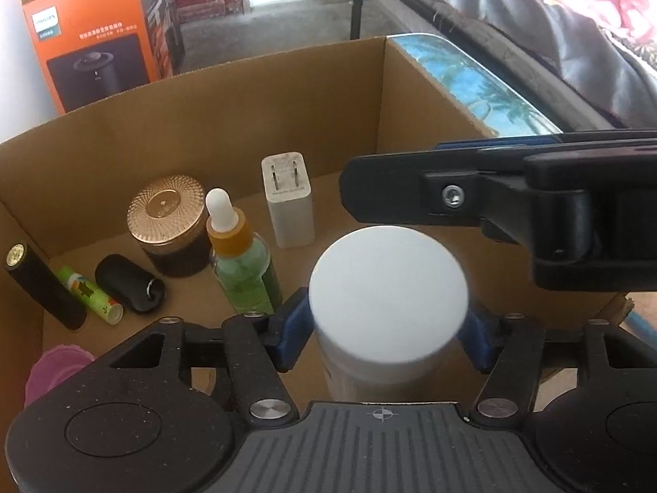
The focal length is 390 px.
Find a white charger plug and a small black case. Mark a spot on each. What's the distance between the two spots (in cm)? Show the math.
White charger plug: pixel (288, 202), depth: about 21.7 cm
Small black case: pixel (133, 286), depth: about 20.2 cm
Gap in the image plane: about 11.6 cm
Depth gap = 21.7 - 20.2 = 1.5 cm
Distance = sqrt(gap in the image plane^2 + depth gap^2) = sqrt(11.6^2 + 1.5^2) = 11.7 cm
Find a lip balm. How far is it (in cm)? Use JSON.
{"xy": [90, 294], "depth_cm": 19.0}
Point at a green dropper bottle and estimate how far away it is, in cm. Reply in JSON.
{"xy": [238, 264], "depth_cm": 17.1}
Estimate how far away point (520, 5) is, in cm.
50.9
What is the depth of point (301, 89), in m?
0.234
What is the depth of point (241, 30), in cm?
148.7
